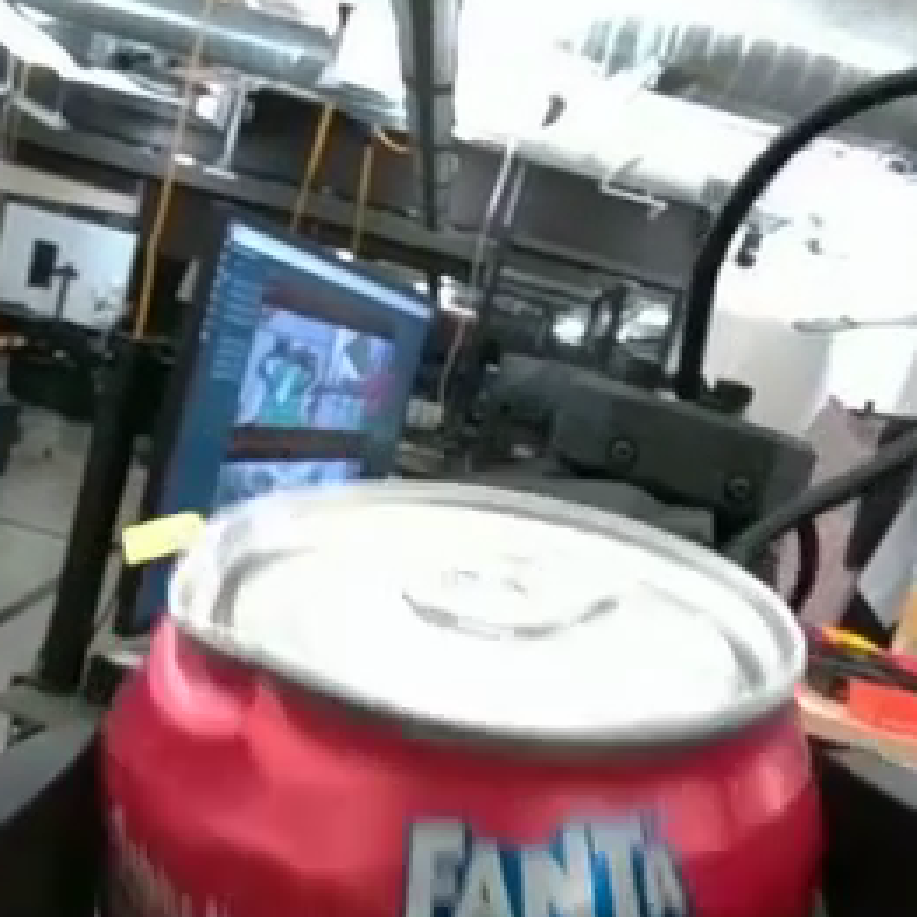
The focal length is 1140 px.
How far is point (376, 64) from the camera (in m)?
4.676
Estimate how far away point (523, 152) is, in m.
4.765
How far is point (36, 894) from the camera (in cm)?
8.8
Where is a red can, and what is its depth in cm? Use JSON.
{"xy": [467, 813], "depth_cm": 7.9}
